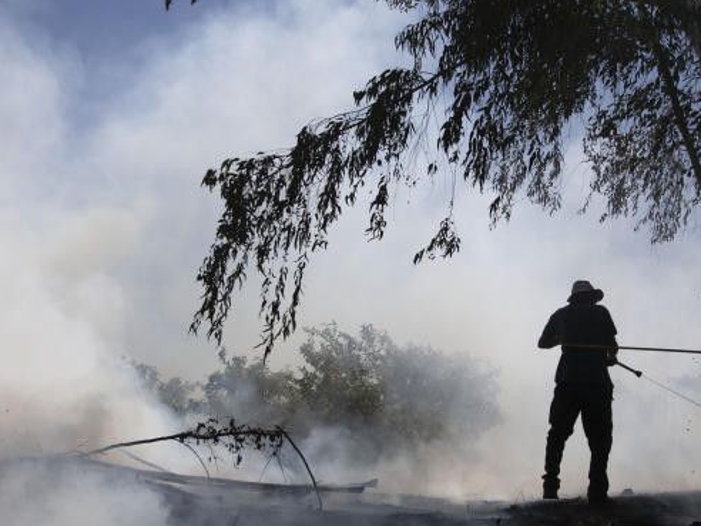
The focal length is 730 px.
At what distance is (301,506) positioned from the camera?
5.45 m

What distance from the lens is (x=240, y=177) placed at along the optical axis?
690 centimetres

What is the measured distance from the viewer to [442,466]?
2060 cm

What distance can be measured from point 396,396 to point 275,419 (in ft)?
13.2

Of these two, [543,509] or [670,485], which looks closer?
[543,509]

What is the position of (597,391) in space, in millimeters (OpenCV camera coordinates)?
(2172, 1119, 6329)

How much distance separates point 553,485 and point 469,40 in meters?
4.13

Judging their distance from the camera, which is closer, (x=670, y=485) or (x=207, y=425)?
(x=207, y=425)

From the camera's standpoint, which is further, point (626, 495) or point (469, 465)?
point (469, 465)

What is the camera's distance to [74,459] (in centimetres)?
588

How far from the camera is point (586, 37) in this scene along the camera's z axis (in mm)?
6701

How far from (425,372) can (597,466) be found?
1896 cm

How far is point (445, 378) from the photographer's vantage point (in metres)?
24.5

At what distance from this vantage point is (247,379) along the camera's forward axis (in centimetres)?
2353

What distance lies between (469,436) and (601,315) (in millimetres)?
16637

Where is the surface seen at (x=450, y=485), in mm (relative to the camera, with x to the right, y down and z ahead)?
(2645, 5737, 19138)

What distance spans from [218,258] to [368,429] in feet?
47.6

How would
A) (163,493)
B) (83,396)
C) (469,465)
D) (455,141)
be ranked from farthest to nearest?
(469,465) → (83,396) → (455,141) → (163,493)

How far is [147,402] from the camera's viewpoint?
45.4 ft

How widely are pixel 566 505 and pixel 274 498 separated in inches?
90.2

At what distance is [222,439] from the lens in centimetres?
1442

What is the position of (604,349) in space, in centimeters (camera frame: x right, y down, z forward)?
(225, 76, 634)

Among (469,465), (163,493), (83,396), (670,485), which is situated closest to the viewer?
(163,493)
